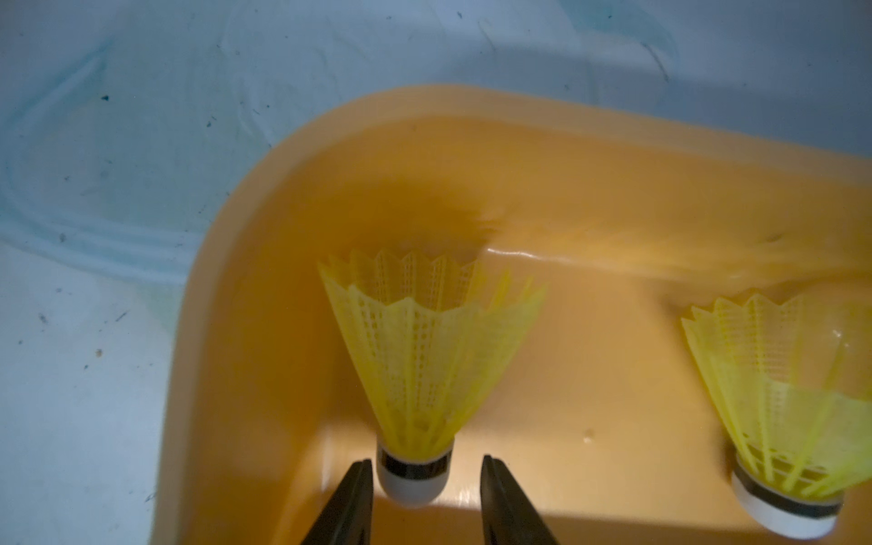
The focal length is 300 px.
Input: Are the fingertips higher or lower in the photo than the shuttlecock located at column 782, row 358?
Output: lower
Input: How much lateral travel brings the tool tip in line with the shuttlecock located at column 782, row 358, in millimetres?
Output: right by 131
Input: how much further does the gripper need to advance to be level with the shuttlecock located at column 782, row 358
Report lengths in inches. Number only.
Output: 1.1
